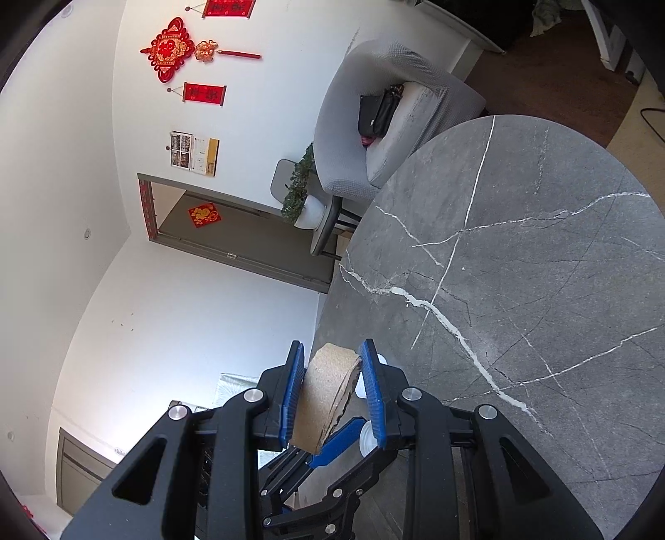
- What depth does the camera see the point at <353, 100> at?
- 3.7ft
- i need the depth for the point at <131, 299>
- 6.1ft
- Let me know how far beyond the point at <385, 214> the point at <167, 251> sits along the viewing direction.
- 6.4ft
